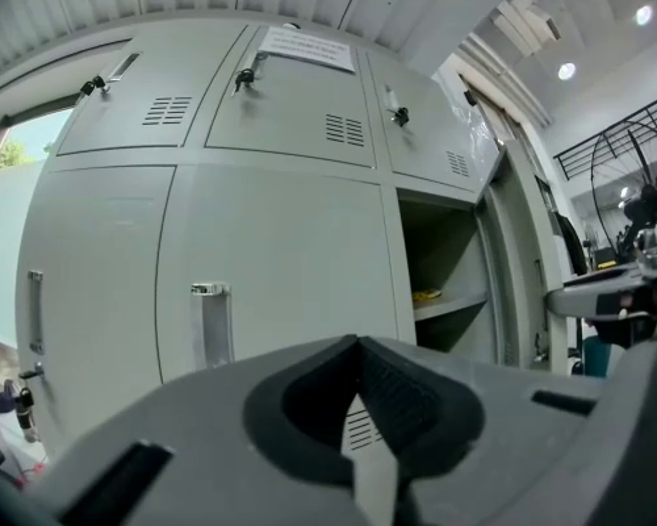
<question>nearer the camera? the spot at (530, 292) or the spot at (220, 305)</question>
<answer>The spot at (220, 305)</answer>
<question>For this photo, is the spot at (249, 232) or the spot at (492, 324) closer to the camera?</question>
<answer>The spot at (249, 232)</answer>
<question>Please compute the straight-line distance between the spot at (242, 282) and the spot at (333, 303).</question>
<answer>4 in</answer>
<question>Find the real distance, not the image one, between the spot at (249, 232) and the spot at (492, 324).</question>
<answer>21 in</answer>
<question>how far away is the spot at (242, 282) from the camera in this shot</question>
<answer>8 in</answer>
